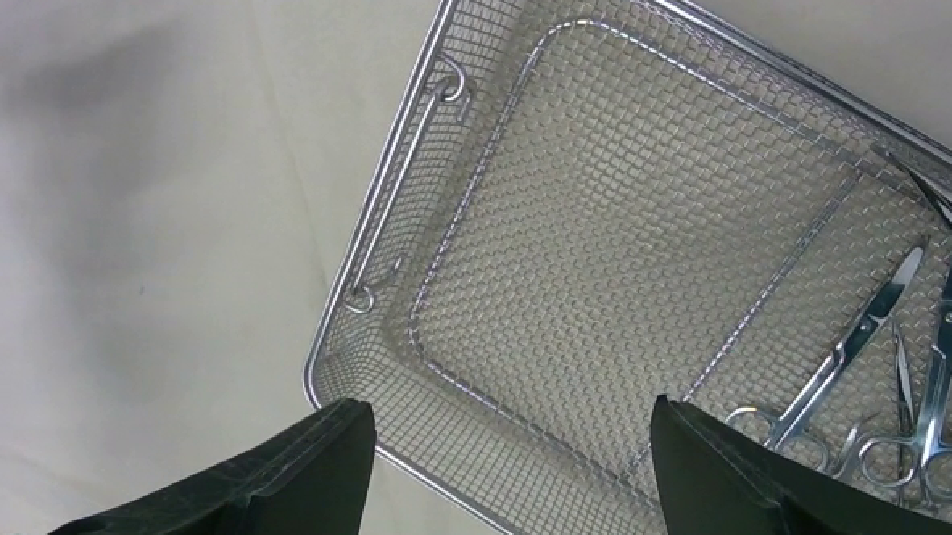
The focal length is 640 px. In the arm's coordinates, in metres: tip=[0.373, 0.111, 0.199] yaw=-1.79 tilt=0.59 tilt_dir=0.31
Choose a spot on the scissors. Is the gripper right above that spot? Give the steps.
Scissors: at (854, 344)
Where the gripper would land: (627, 231)
Error right in the picture ≈ 0.112 m
Error up in the picture ≈ -0.045 m
Picture right, in the arm's axes = (cos(yaw), sin(yaw)) = (cos(-1.79), sin(-1.79)) = (-0.217, -0.976)
Picture up, in the arm's axes = (-sin(yaw), cos(yaw)) = (0.976, -0.217)
Move = error right * picture right + error up * picture up = 0.112 * (-0.217, -0.976) + (-0.045) * (0.976, -0.217) = (-0.068, -0.100) m
Target = tip + move = (0.373, 0.111) + (-0.068, -0.100) = (0.305, 0.011) m
Distance to move = sqrt((-0.068)^2 + (-0.100)^2) = 0.121 m
Lined up (within 0.02 m)? 0.121 >= 0.02, so no
